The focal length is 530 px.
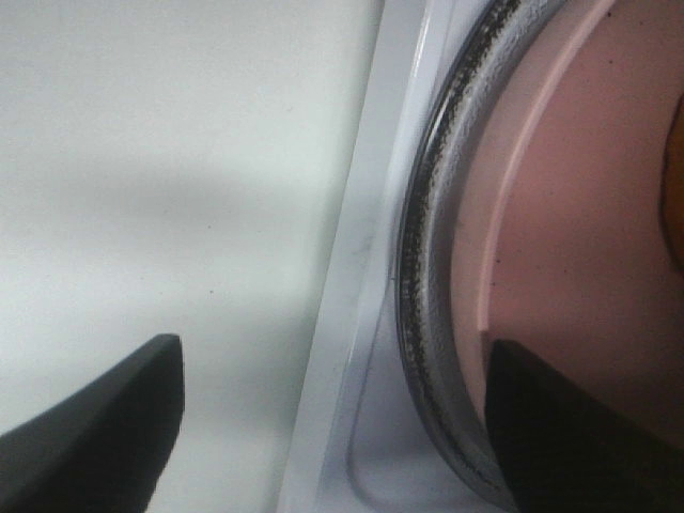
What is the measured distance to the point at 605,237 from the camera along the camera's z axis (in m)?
0.177

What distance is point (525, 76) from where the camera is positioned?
0.441 ft

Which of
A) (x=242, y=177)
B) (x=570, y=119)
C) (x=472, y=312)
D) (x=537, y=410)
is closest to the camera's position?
(x=537, y=410)

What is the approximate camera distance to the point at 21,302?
0.173 metres

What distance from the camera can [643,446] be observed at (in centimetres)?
7.9

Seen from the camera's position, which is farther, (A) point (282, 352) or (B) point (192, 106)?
(A) point (282, 352)

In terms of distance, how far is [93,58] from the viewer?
0.162 meters

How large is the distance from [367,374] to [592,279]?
0.081 meters

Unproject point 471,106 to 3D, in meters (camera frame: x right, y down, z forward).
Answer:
(0.035, -0.035, 0.145)

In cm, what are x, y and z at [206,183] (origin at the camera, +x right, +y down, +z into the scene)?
(-4.7, -1.8, 18.4)

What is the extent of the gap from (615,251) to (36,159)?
0.609ft

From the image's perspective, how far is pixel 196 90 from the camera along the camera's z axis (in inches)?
6.87

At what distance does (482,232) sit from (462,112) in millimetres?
36

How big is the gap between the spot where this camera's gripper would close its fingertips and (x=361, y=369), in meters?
0.049

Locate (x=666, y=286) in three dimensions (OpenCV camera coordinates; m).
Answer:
(0.114, 0.018, 0.190)

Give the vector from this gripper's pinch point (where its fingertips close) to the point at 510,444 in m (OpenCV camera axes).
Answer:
(0.034, 0.011, -0.011)

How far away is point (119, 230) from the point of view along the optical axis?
177mm

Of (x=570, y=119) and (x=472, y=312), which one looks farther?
(x=570, y=119)

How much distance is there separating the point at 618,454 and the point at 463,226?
7.4 cm

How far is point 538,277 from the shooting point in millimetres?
170

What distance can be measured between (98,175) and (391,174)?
93 millimetres

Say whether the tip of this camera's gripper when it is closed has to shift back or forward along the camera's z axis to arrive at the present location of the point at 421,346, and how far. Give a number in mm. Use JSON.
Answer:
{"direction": "forward", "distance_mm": 40}

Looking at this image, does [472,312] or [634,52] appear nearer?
[472,312]

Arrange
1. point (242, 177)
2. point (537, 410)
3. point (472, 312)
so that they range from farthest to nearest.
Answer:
point (242, 177) → point (472, 312) → point (537, 410)

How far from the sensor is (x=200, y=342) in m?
0.198

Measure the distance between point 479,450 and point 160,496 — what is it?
0.124 metres

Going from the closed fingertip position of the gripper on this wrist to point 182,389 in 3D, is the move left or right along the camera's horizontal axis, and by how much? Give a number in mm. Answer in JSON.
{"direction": "left", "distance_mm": 34}
